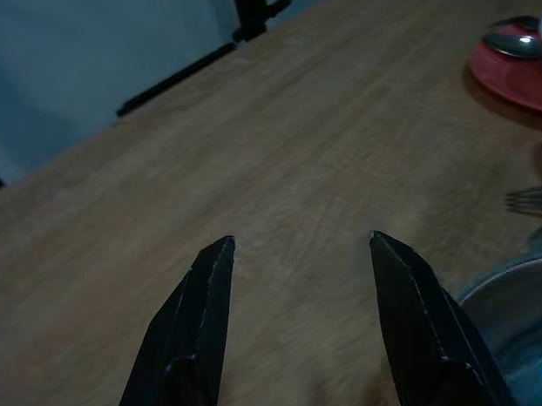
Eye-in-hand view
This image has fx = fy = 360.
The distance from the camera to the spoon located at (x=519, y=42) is 37.4 cm.
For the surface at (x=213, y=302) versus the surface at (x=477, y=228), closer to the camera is the surface at (x=213, y=302).
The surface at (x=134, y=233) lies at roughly 31.5 cm from the camera.
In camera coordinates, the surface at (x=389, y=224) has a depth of 26.5 cm.
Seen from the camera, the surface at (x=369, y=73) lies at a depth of 42.3 cm.
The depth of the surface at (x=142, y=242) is 30.5 cm.
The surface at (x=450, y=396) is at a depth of 6.5 cm.
